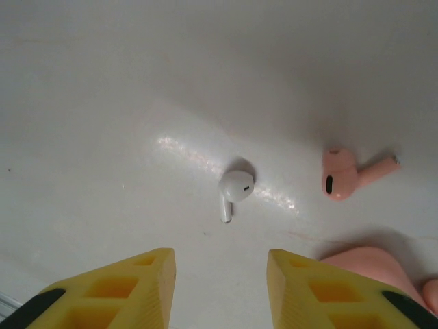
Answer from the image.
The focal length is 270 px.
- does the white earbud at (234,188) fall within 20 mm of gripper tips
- No.
